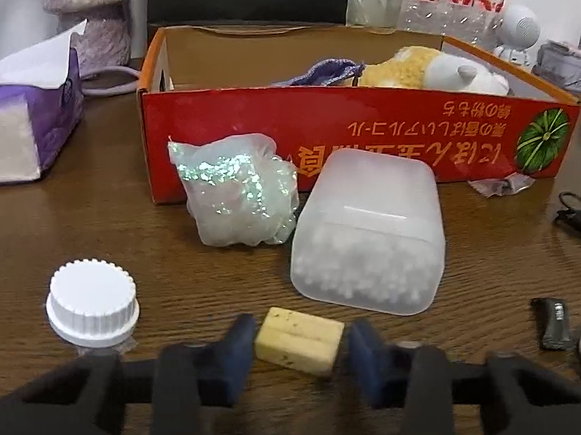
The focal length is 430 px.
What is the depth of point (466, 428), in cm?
13.6
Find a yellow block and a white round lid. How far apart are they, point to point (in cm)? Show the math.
Yellow block: pixel (292, 339), depth ≈ 15.7 cm
White round lid: pixel (93, 308), depth ≈ 14.5 cm
Offset in the image plane ≈ 7.6 cm
Depth offset = 15.7 − 14.5 = 1.2 cm
Total distance = √(offset in the image plane² + depth offset²) = √(7.6² + 1.2²) = 7.7 cm
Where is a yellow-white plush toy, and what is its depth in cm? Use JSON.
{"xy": [418, 67], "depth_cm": 32.8}
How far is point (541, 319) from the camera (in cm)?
18.3
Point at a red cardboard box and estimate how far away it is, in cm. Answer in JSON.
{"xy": [526, 136], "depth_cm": 28.1}
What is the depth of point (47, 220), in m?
0.23
